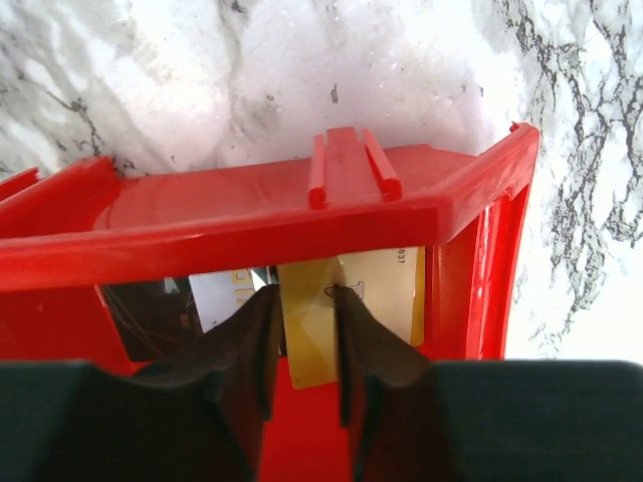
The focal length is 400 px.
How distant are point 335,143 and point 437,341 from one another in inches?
3.68

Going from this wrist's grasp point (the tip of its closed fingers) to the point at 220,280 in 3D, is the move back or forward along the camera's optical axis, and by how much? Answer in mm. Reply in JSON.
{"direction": "forward", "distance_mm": 19}

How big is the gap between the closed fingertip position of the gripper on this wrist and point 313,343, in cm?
2.3

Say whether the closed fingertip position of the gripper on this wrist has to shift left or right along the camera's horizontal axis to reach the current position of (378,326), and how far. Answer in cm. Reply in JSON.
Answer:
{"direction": "right", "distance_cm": 2.1}

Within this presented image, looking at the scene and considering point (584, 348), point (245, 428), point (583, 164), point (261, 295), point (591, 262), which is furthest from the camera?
point (584, 348)

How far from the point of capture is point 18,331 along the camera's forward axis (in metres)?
0.122

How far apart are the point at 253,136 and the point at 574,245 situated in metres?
0.140

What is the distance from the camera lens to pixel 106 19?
0.411ft

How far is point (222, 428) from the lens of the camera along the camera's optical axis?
65mm

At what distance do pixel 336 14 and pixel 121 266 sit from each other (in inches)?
4.00

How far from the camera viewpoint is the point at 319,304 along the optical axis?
0.493 ft

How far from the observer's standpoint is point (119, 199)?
126mm

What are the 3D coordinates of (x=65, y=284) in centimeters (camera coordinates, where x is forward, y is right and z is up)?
(8.1, -5.4, -0.8)

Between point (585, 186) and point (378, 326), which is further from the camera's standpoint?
point (585, 186)

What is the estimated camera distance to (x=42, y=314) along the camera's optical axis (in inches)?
5.24

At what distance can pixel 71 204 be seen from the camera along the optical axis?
0.386 ft

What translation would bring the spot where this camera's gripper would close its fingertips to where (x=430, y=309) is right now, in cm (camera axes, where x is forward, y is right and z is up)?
(1.2, 5.0, -0.7)

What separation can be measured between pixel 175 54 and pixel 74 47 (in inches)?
1.30

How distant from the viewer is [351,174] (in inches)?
3.68

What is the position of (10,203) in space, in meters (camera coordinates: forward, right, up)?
(0.097, -0.078, 0.011)

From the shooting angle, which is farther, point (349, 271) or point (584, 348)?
point (584, 348)

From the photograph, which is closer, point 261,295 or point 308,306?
point 261,295

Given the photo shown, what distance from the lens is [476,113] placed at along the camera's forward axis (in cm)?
14.0

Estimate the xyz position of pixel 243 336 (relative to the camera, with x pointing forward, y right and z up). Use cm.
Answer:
(9.4, -1.9, -2.2)

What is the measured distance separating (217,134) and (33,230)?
67 millimetres

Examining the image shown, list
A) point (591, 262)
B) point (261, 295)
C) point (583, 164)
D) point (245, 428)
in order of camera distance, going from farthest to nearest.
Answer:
1. point (591, 262)
2. point (583, 164)
3. point (261, 295)
4. point (245, 428)

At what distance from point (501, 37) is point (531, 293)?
0.109 m
